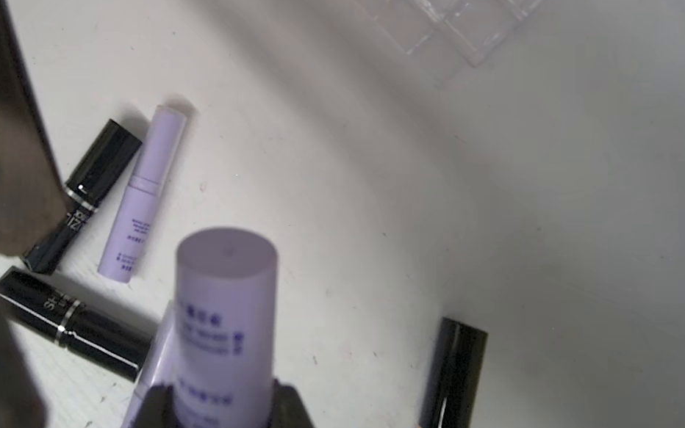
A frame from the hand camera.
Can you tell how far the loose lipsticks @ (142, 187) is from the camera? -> 222 mm
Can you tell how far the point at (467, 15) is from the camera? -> 275 mm
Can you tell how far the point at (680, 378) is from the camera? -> 295 mm
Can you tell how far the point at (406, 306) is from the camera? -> 265 mm
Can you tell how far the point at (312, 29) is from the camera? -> 257 mm
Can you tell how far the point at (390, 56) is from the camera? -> 267 mm
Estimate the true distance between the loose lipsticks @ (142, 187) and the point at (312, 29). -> 118 mm
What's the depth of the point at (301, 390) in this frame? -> 253 mm
